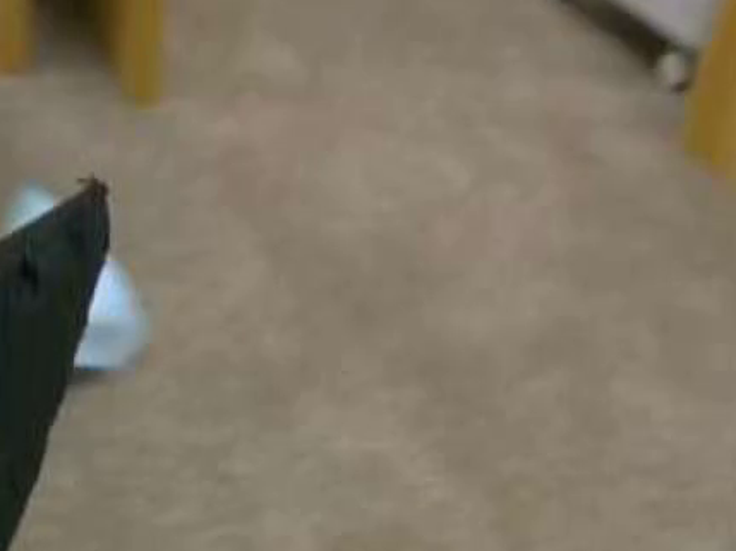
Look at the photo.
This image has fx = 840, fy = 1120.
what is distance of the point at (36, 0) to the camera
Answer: Maybe 32.7 inches.
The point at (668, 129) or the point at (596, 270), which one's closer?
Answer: The closer one is the point at (596, 270).
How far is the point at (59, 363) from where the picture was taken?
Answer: The depth is 4.2 inches.
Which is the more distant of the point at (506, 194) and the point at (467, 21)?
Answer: The point at (467, 21) is farther.
